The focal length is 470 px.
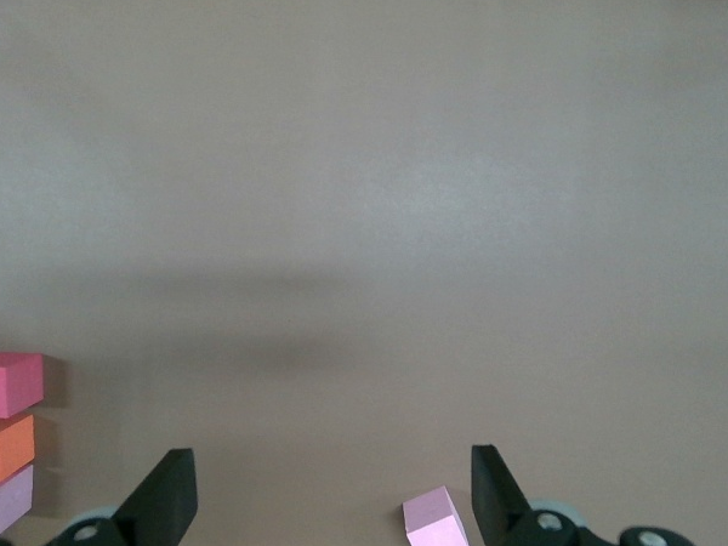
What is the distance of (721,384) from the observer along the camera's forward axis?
0.583 meters

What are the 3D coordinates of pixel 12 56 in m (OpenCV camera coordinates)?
(-0.413, -0.255, 0.553)

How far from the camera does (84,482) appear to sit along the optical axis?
1.955 ft

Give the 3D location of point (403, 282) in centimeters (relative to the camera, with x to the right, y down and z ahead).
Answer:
(4.8, 1.1, 57.4)

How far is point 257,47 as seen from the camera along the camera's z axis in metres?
0.552

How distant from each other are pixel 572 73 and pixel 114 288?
0.609 meters

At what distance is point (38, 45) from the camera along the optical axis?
21.73 inches

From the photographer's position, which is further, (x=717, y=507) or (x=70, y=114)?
(x=717, y=507)

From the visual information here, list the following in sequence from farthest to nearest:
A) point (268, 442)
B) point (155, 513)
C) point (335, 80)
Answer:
point (268, 442) → point (335, 80) → point (155, 513)

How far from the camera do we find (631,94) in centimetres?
55.5

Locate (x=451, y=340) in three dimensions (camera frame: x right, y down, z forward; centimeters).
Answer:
(10.9, 8.3, 58.0)

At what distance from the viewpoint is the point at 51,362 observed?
583 mm

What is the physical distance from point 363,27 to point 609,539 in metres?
0.689

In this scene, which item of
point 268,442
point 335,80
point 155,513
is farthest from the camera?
point 268,442

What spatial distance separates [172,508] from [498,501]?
0.292 ft

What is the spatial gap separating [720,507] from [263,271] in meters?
0.658

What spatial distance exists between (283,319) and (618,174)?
44.2 cm

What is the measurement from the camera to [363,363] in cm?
58.2

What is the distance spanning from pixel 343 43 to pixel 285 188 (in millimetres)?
183

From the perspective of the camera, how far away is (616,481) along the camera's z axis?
59.4 cm

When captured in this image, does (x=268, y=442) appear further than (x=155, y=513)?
Yes

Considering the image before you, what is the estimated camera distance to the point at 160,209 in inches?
22.33
